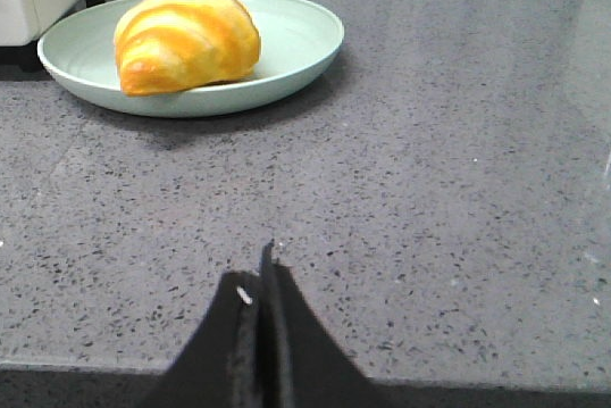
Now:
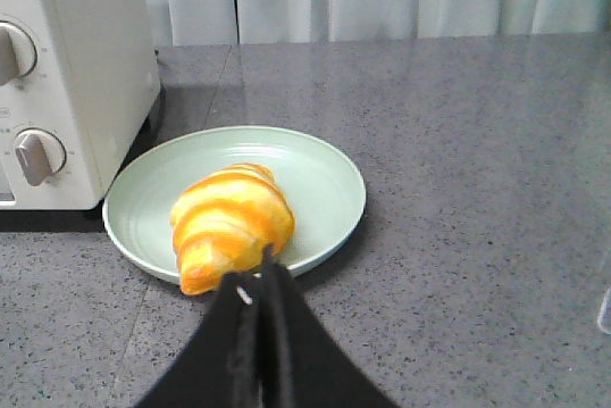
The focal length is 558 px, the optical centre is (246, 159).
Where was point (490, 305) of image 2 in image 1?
[485, 130]
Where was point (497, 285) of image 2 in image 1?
[494, 115]
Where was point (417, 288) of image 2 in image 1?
[401, 118]
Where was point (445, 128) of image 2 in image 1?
[432, 6]
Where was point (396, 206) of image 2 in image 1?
[378, 60]
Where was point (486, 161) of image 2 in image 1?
[477, 28]
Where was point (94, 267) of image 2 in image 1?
[26, 107]
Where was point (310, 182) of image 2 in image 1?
[282, 38]
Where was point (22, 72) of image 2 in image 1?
out of view
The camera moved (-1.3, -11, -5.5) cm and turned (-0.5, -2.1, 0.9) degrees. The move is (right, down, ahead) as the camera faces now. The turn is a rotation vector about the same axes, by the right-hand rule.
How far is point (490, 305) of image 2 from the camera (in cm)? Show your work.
In image 1: (485, 130)
Lens distortion: small
Corrected for the turn = (485, 130) rotated by (0.5, 2.1, -0.9) degrees = (509, 121)
Shift in y = 121 - 305 = -184 px
Pixels from centre = 121 - 159 = -38 px
Depth = (focal length * move down - pixels from centre * move ahead) / shift = (558 * (-11) - (-38) * (-5.5)) / (-184) = (-6138 - 209) / (-184) = -6347 / (-184) = 34.5 cm
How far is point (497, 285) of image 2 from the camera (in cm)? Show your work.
In image 1: (494, 115)
Lens distortion: small
Corrected for the turn = (494, 115) rotated by (0.5, 2.1, -0.9) degrees = (518, 105)
Shift in y = 105 - 285 = -180 px
Pixels from centre = 105 - 159 = -54 px
Depth = (focal length * move down - pixels from centre * move ahead) / shift = (558 * (-11) - (-54) * (-5.5)) / (-180) = (-6138 - 297) / (-180) = -6435 / (-180) = 35.8 cm
